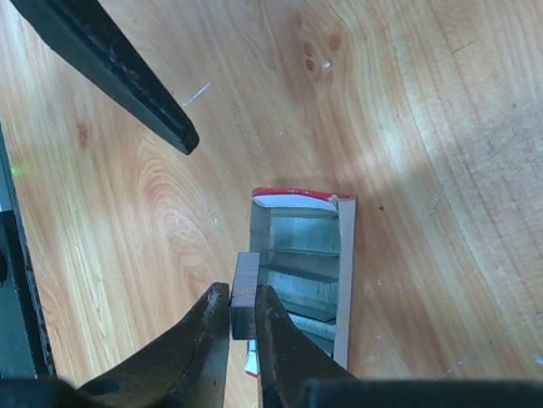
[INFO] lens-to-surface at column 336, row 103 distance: 159 millimetres
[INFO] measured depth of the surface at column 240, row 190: 191 millimetres
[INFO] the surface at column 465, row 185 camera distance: 131 millimetres
